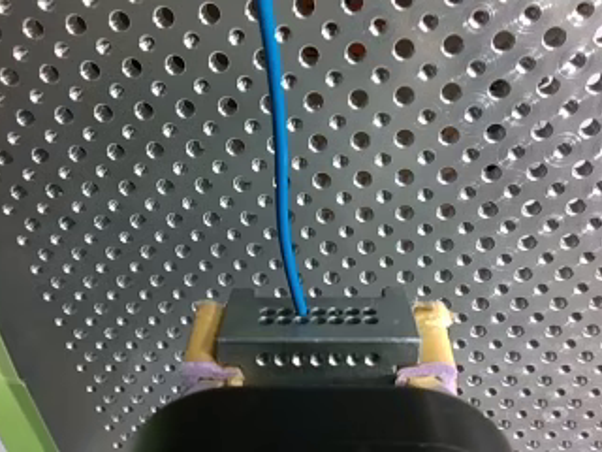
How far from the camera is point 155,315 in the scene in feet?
1.118

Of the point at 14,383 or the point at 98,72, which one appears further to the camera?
the point at 14,383

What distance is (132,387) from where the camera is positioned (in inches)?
14.92

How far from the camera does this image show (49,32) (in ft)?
0.834

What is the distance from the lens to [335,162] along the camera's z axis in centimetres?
27.4

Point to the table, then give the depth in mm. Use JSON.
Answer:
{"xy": [522, 189], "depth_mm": 269}

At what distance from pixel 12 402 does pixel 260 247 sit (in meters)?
0.232

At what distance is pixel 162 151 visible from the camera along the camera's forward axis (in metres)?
0.283

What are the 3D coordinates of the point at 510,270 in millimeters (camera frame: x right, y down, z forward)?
(110, 23, 294)

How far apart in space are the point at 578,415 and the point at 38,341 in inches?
13.52

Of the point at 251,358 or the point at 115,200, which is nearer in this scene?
the point at 251,358

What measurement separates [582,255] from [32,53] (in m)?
0.281

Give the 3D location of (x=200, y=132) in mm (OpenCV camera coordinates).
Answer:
(-48, -44, 272)

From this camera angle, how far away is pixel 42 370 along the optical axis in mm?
380

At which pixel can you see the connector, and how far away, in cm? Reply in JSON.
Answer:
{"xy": [316, 341], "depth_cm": 11.0}

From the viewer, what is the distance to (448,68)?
243 mm

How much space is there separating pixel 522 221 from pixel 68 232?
0.239m

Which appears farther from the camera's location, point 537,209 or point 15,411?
point 15,411

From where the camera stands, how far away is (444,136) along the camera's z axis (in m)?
0.264

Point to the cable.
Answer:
(281, 170)
